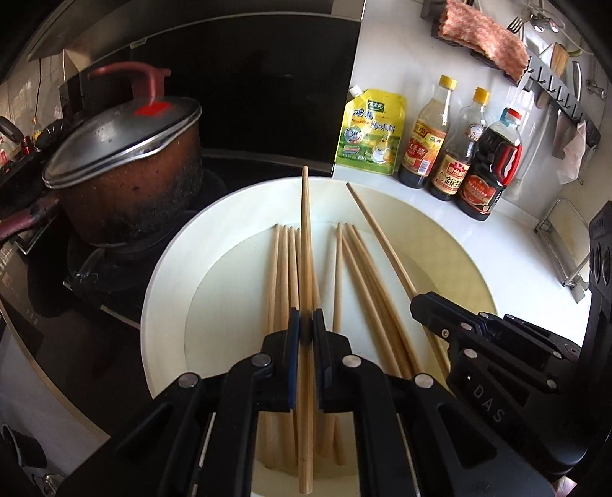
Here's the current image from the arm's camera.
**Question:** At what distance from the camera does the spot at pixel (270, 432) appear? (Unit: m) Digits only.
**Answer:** 0.127

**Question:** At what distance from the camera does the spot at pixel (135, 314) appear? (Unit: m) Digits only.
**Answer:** 0.194

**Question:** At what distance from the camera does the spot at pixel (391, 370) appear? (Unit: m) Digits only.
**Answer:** 0.167

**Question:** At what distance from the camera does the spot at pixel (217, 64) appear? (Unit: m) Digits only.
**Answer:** 0.289

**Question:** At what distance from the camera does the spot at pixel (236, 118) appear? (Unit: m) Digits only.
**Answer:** 0.372

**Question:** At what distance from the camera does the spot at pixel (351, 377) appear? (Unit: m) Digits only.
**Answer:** 0.071

